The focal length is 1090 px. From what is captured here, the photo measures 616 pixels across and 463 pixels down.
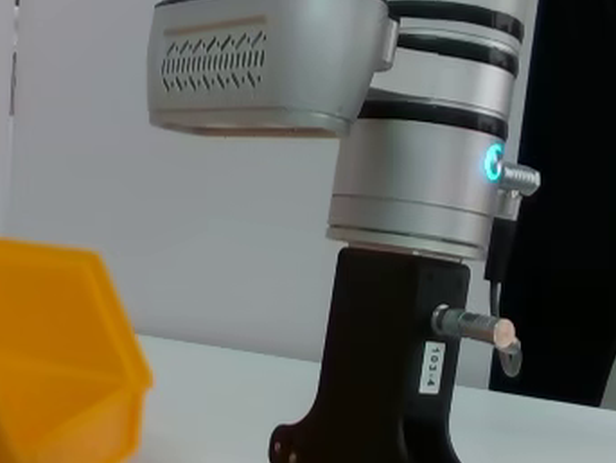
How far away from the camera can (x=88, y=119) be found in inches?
33.83

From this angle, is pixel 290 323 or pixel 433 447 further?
pixel 290 323

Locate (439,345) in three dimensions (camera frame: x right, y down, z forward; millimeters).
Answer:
(41, 36, 354)

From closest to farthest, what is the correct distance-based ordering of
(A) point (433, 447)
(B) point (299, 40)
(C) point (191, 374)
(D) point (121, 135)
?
(B) point (299, 40) → (A) point (433, 447) → (C) point (191, 374) → (D) point (121, 135)

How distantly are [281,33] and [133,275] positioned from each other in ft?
1.874

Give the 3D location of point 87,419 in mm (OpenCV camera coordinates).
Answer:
(-94, 81, 461)

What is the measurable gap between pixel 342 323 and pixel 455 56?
9.3cm

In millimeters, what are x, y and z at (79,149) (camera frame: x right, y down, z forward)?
(-182, -66, 864)

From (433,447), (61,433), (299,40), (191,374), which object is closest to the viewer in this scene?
(299,40)

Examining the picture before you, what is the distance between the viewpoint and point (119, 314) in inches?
20.86

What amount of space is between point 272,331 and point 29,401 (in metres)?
0.341

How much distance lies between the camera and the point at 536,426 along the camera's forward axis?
72.2 centimetres

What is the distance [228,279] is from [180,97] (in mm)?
508

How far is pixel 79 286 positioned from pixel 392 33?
0.243 metres

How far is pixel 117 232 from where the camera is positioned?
0.866 meters

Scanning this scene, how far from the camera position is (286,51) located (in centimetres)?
31.7

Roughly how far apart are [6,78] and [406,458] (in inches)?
24.09

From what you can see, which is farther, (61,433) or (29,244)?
(29,244)

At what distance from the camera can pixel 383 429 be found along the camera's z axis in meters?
0.350

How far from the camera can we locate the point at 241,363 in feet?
2.636

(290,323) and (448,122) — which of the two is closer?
(448,122)

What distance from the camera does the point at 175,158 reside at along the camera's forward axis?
0.849m

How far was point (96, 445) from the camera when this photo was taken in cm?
47.4
